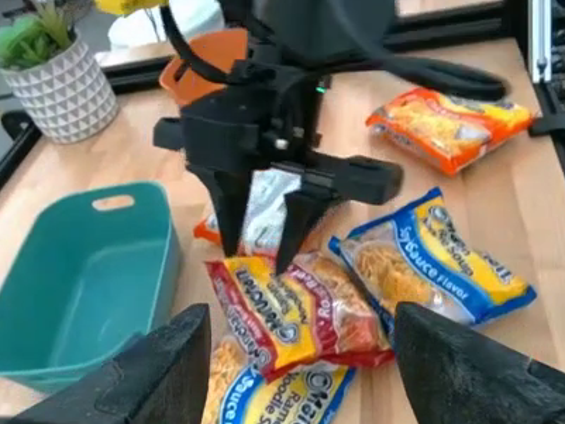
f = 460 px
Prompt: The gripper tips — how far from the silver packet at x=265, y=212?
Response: ~356 mm

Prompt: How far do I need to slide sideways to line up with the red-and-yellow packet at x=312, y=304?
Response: Right: 27 mm

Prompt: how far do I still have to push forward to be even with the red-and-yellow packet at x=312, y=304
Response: ~216 mm

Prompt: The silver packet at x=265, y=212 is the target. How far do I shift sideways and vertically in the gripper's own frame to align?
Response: Left: 9 mm, down: 66 mm

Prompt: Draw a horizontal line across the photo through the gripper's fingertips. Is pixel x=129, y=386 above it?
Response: No

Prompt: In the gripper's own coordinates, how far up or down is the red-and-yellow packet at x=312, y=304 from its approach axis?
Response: Down: 103 mm

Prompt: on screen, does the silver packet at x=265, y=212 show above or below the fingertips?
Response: Above

